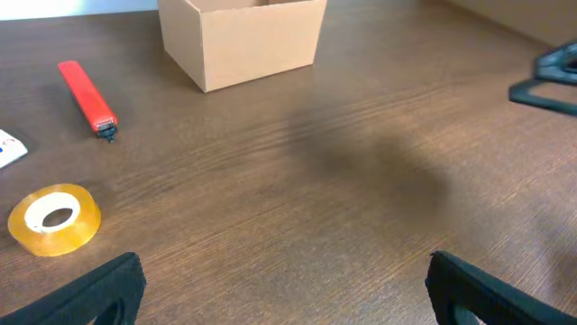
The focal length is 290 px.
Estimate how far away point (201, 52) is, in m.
0.344
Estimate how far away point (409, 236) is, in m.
0.274
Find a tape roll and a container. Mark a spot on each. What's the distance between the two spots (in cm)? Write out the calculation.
Tape roll: at (54, 219), depth ≈ 23.5 cm
Container: at (244, 41), depth ≈ 36.6 cm
Gap in the image plane ≈ 23.9 cm
Depth gap = 36.6 - 23.5 = 13.1 cm
Straight-line distance = √(gap in the image plane² + depth gap²) = √(23.9² + 13.1²) = 27.3 cm
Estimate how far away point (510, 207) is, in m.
0.318
